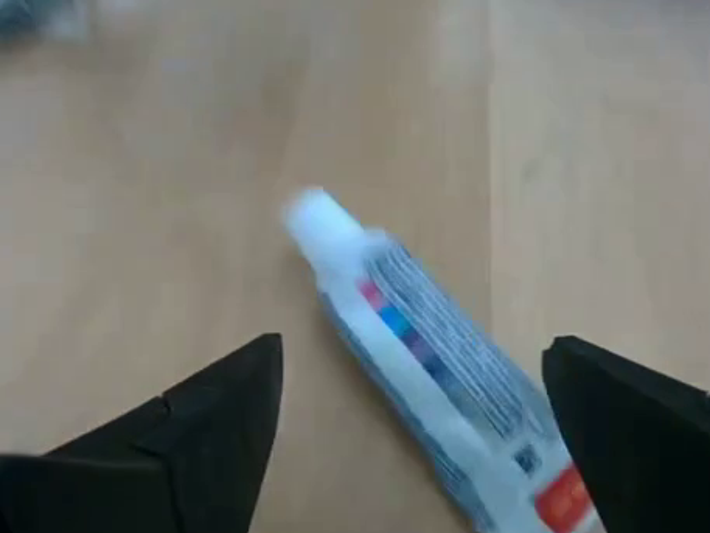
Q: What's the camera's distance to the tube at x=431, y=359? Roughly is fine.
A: Roughly 4 inches.
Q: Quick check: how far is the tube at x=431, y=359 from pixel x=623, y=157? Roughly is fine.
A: 5 inches
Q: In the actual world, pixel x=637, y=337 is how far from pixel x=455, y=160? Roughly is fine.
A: Straight line: 3 inches.
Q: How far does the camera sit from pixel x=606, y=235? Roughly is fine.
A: 6 inches, roughly.
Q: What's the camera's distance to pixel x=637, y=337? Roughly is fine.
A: I'd estimate 5 inches.
